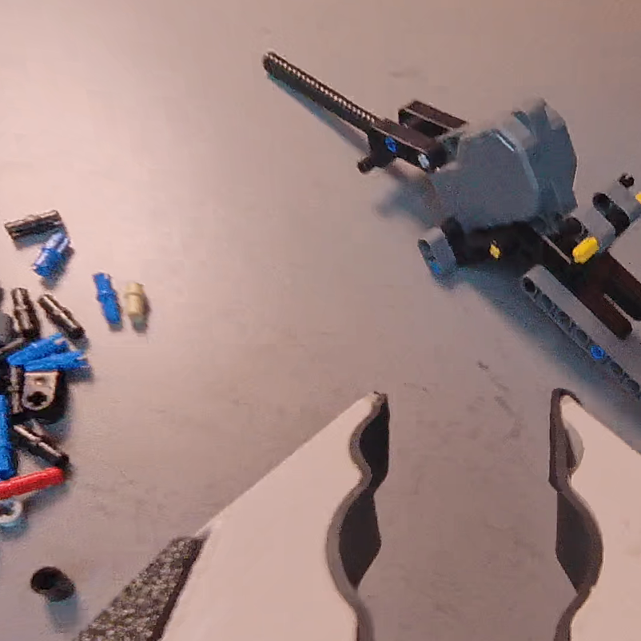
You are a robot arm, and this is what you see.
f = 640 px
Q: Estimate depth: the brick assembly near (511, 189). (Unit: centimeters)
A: 21.1 centimeters
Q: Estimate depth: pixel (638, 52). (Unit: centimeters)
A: 32.5 centimeters
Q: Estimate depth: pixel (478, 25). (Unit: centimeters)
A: 33.0 centimeters
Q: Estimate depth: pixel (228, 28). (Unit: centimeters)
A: 31.7 centimeters
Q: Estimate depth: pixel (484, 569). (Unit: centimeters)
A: 17.4 centimeters
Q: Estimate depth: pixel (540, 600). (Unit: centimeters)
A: 16.7 centimeters
